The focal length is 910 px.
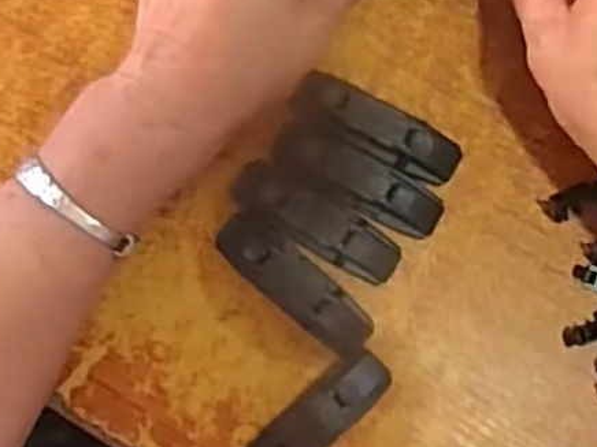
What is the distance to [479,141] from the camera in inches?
15.05

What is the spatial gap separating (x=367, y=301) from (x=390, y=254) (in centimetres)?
2.2

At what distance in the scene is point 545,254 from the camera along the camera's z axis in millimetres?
378

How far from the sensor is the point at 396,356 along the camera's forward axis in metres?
0.376

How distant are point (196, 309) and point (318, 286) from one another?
55mm

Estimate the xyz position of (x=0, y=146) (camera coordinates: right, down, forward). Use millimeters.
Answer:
(-129, -33, 393)

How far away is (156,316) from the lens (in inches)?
15.06

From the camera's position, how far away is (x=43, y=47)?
1.300 ft

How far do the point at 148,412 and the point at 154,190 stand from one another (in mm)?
100

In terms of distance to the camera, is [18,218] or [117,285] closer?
[18,218]

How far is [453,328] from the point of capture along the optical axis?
14.82 inches

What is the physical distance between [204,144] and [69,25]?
0.103 meters

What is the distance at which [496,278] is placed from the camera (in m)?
0.378

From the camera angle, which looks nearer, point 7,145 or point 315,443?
point 315,443

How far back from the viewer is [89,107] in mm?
342

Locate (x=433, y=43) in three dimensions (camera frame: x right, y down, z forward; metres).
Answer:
(0.057, -0.077, 0.389)

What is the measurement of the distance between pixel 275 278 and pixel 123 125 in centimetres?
8.7

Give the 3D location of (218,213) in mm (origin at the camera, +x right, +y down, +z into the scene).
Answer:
(-34, -4, 384)

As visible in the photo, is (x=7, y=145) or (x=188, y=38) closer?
(x=188, y=38)

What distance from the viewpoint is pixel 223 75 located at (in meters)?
0.333

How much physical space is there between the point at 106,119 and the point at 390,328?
14.2 cm
